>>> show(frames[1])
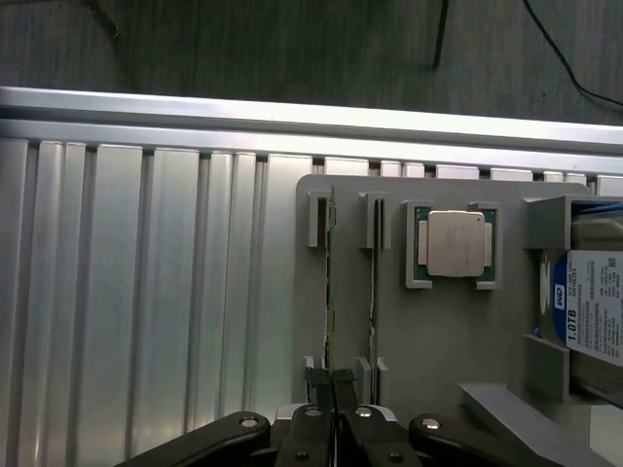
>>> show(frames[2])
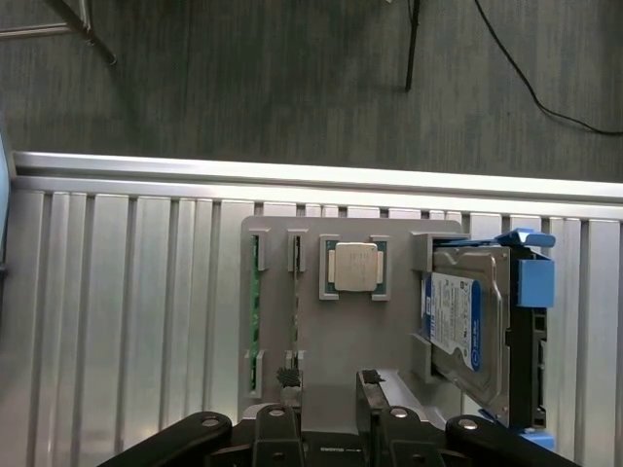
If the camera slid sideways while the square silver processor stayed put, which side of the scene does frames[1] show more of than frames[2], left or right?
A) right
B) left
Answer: B) left
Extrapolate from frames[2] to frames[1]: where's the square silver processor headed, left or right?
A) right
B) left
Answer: A) right
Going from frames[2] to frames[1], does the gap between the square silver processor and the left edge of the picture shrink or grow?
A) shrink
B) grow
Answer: B) grow
